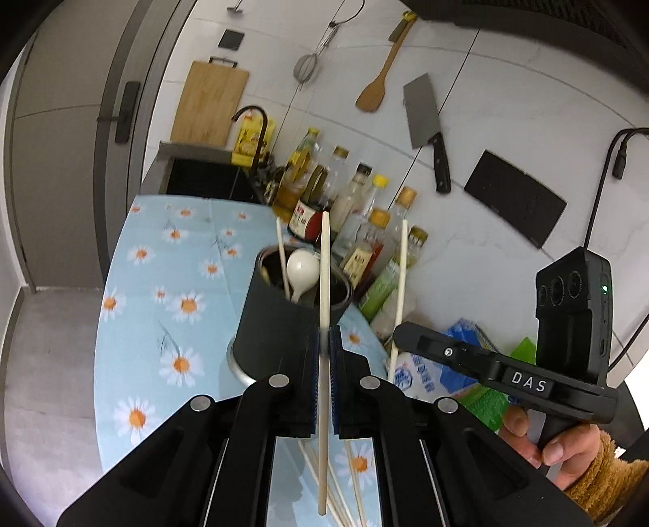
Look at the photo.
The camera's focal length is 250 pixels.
Between the dark utensil holder located at [280, 323] and the daisy-print tablecloth located at [162, 323], the one more in the foreground is the dark utensil holder.
From the viewpoint of this photo, the pale chopstick located at [324, 307] is thirteen centimetres away.
Out of the spot at pixel [329, 328] and the spot at pixel [509, 243], the one further from the camera is the spot at pixel [509, 243].
